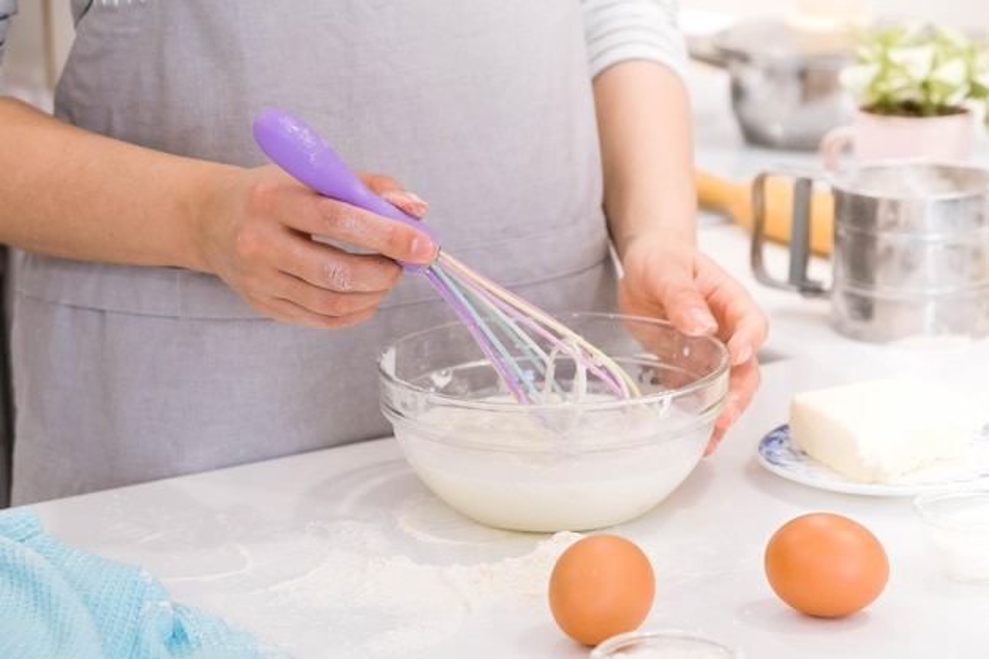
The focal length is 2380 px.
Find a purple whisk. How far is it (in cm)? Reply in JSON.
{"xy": [454, 280], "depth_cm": 127.1}
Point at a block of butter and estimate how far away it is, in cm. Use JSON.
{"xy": [883, 427], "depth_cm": 128.8}
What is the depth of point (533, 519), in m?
1.265
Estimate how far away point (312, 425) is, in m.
1.406
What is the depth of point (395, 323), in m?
1.409
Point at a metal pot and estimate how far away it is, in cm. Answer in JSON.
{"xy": [782, 79], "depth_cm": 195.0}
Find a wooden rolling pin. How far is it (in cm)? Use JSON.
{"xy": [774, 207], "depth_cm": 179.8}
